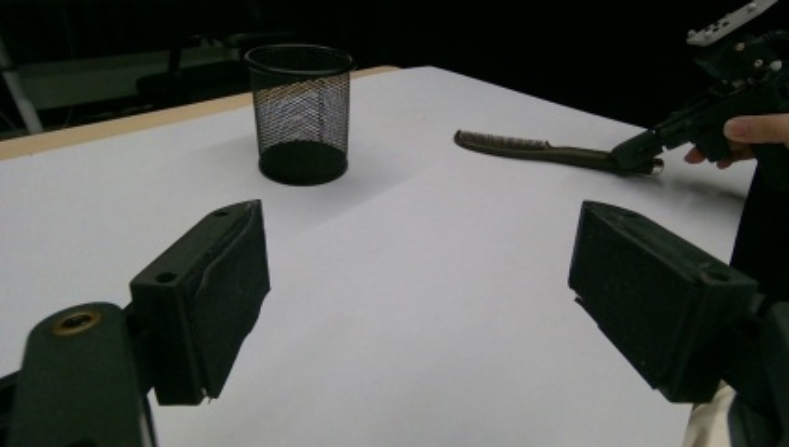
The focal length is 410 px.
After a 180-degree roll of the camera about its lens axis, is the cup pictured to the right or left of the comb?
Right
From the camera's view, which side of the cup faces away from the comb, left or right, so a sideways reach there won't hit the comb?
Left
